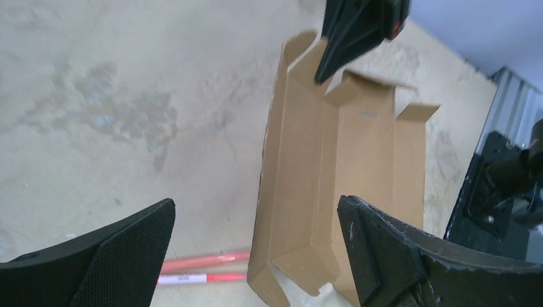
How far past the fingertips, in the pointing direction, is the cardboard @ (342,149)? 185 mm along the approach axis.
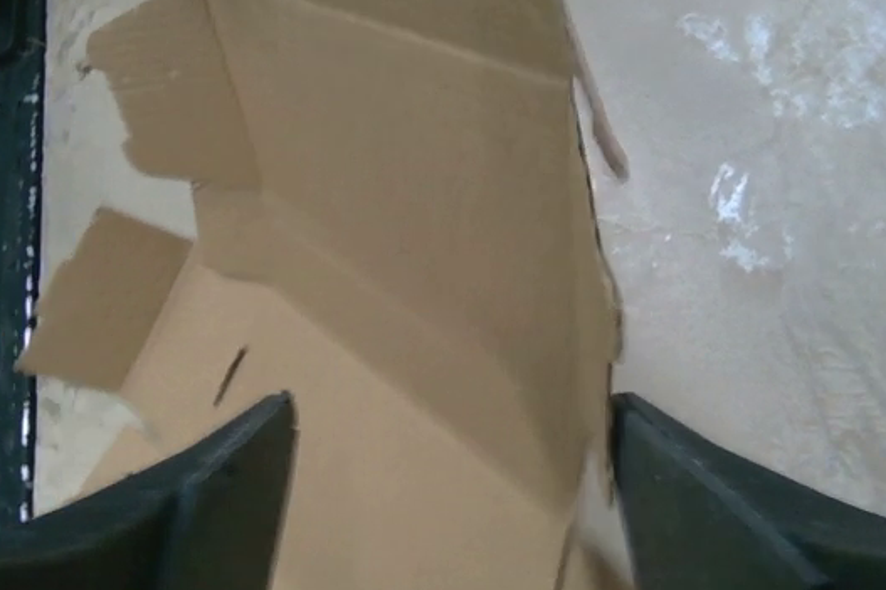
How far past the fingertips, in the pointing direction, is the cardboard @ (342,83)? 108 mm along the approach axis.
